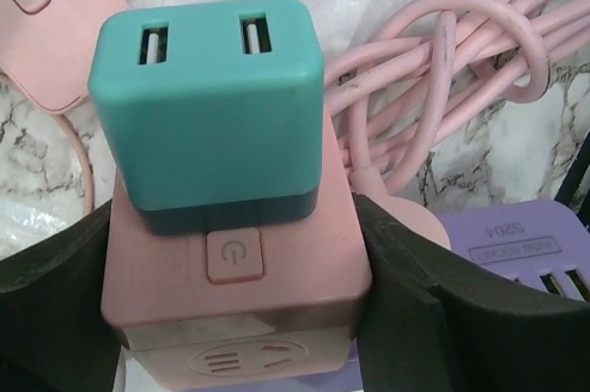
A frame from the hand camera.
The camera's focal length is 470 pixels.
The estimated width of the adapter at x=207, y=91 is 41 millimeters.
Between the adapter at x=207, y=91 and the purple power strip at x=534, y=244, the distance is 151 millimeters.
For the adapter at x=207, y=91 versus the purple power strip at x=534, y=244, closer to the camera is the adapter.
